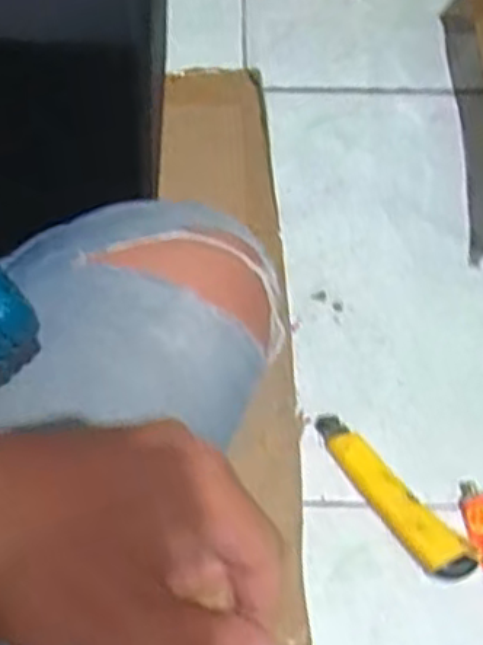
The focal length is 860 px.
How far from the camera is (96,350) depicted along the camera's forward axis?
18.46 inches

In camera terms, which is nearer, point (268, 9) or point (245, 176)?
point (245, 176)

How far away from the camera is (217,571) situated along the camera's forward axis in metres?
0.302

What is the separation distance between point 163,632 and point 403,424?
48.4 centimetres

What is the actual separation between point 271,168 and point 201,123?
0.083 m

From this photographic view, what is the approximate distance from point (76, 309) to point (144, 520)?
0.240 metres

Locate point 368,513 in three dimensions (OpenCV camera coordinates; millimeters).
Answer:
(97, 148, 686)

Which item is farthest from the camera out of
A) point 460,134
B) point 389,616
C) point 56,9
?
point 460,134

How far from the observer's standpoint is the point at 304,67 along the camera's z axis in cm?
89.3

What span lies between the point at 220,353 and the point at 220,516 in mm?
227

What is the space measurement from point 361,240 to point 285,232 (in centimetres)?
6.8

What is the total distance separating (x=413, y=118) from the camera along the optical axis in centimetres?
85.1

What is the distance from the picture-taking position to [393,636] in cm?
65.2

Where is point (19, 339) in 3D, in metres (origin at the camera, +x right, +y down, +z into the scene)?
(-0.101, 0.008, 0.383)

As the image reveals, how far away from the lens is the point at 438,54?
910 mm

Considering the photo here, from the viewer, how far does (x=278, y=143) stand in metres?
0.822

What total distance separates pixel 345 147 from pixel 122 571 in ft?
2.121

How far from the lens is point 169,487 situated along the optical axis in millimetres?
256

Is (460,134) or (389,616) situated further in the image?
(460,134)

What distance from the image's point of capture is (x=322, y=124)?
841 millimetres

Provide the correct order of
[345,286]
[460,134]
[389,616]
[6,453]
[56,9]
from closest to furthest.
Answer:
[6,453], [56,9], [389,616], [345,286], [460,134]

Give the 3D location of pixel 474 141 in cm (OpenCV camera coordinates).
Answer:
(21.8, -17.1, 84.7)
